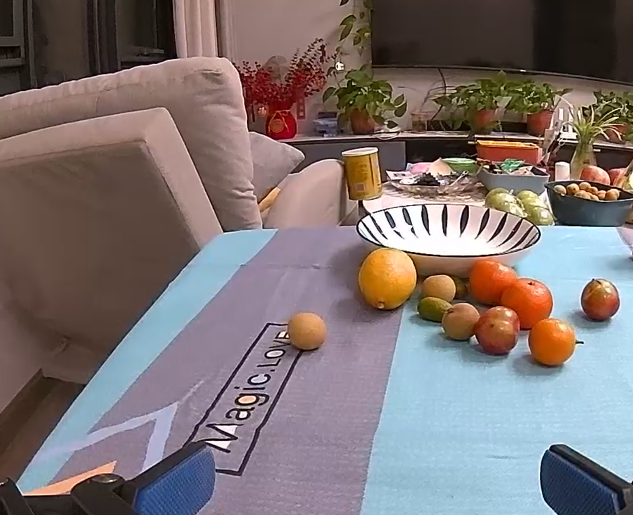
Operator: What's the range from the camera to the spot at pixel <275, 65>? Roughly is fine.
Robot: 9 ft
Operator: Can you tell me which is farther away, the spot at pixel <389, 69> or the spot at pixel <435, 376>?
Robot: the spot at pixel <389, 69>
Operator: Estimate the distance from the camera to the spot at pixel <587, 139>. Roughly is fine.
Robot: 4 ft
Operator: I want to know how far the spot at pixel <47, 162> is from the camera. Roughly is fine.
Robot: 2 ft
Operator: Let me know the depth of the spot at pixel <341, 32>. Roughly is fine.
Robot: 8 ft
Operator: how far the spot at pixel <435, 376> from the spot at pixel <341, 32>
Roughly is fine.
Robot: 9 ft
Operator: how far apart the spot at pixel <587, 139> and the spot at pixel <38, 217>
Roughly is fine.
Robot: 5 ft
